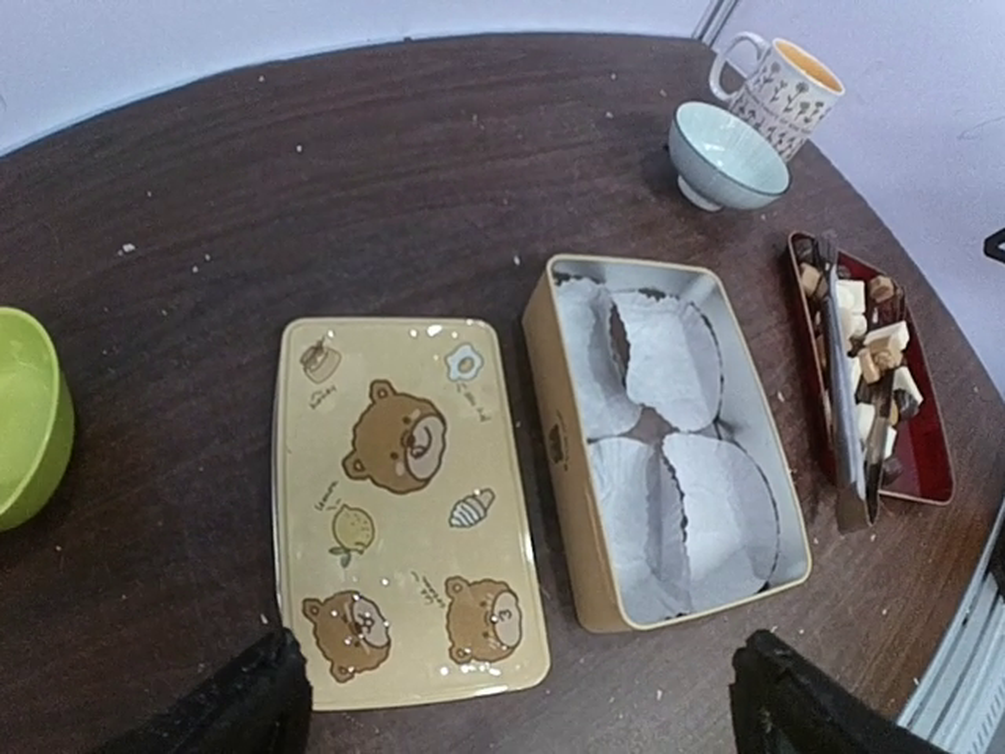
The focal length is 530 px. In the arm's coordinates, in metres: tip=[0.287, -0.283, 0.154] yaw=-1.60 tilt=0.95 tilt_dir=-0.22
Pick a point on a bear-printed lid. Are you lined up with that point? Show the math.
Bear-printed lid: at (410, 600)
Going straight down, the gripper lands at: (441, 660)
Error right in the image ≈ -0.015 m
Error up in the image ≈ 0.026 m
Image right, in the arm's axes = (cos(yaw), sin(yaw)) = (cos(-1.60), sin(-1.60)) = (-0.029, -1.000)
Image up, in the arm's axes = (-sin(yaw), cos(yaw)) = (1.000, -0.029)
Move = error right * image right + error up * image up = -0.015 * (-0.029, -1.000) + 0.026 * (1.000, -0.029) = (0.026, 0.014) m
New position = tip + move = (0.287, -0.283) + (0.026, 0.014) = (0.313, -0.269) m
Length of the move = sqrt(0.026^2 + 0.014^2) = 0.030 m
Lined up (within 0.02 m)? 0.030 >= 0.02, so no
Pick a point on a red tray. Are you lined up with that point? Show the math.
Red tray: at (927, 479)
Going straight down, the gripper lands at: (441, 660)
Error right in the image ≈ 0.395 m
Error up in the image ≈ 0.112 m
Image right, in the arm's axes = (cos(yaw), sin(yaw)) = (cos(-1.60), sin(-1.60)) = (-0.029, -1.000)
Image up, in the arm's axes = (-sin(yaw), cos(yaw)) = (1.000, -0.029)
Move = error right * image right + error up * image up = 0.395 * (-0.029, -1.000) + 0.112 * (1.000, -0.029) = (0.101, -0.398) m
New position = tip + move = (0.287, -0.283) + (0.101, -0.398) = (0.388, -0.681) m
Length of the move = sqrt(0.101^2 + (-0.398)^2) = 0.411 m
Lined up (within 0.02 m)? 0.411 >= 0.02, so no
